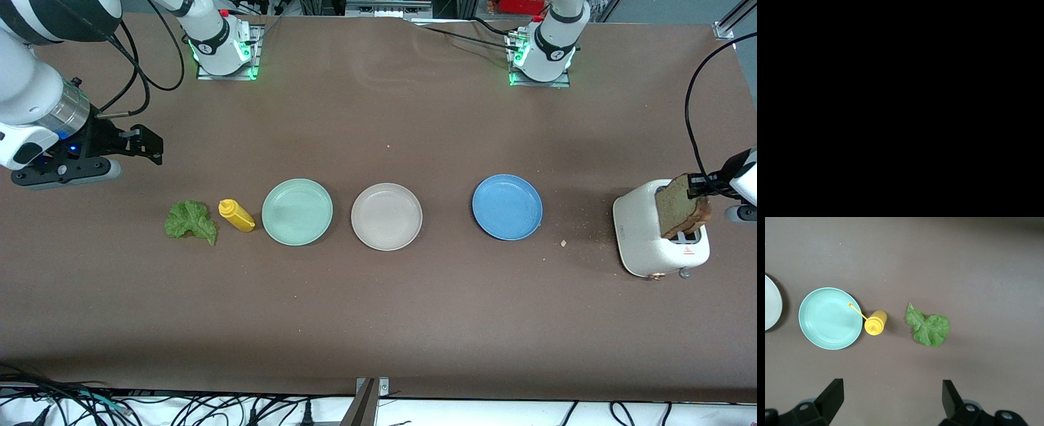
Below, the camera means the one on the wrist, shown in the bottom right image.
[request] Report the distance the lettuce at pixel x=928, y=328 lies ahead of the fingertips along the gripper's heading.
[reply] 39.2 centimeters
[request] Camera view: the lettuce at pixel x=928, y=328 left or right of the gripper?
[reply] right
